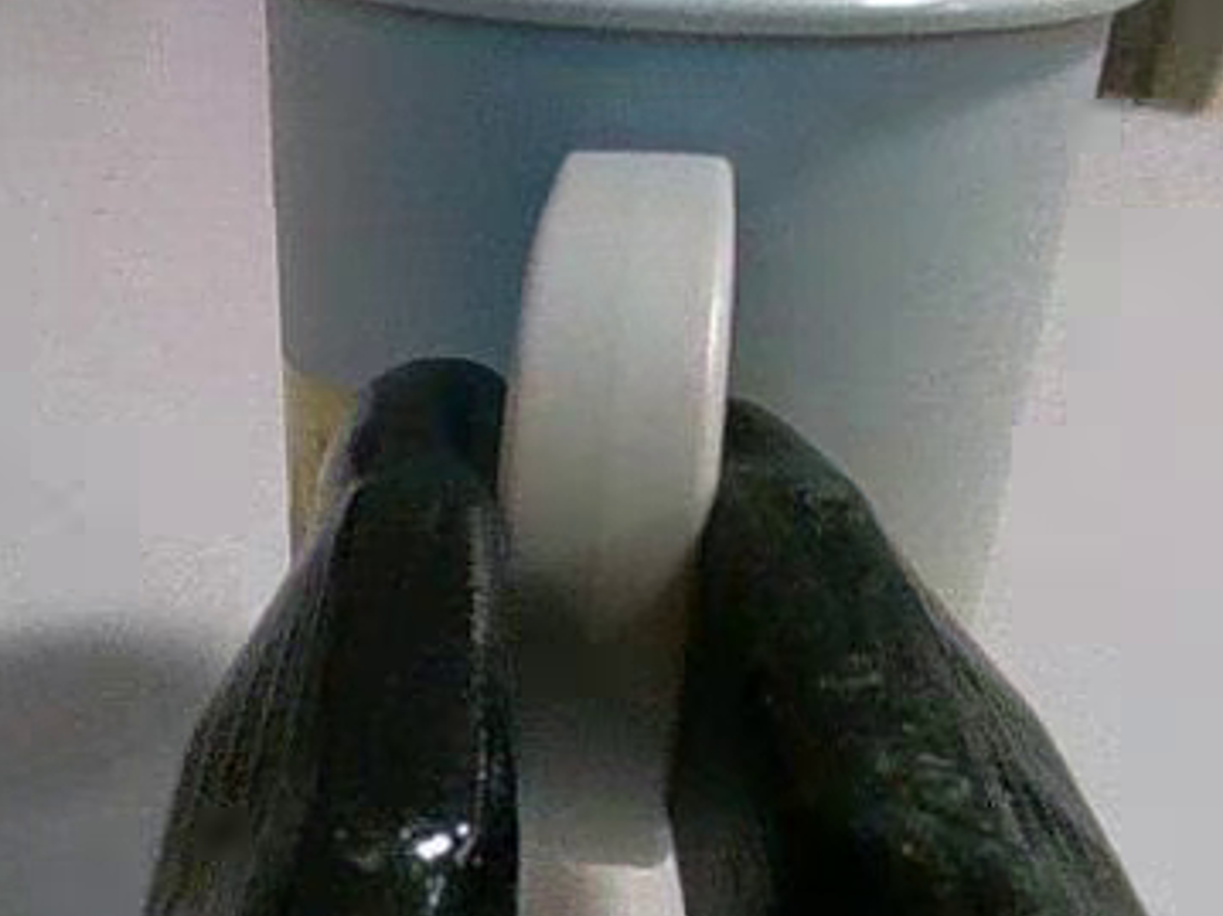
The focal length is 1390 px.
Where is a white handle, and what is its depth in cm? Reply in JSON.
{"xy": [614, 420], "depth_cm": 7.7}
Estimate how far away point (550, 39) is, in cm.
10.1
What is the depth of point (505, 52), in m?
0.104
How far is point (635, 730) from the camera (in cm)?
8.0
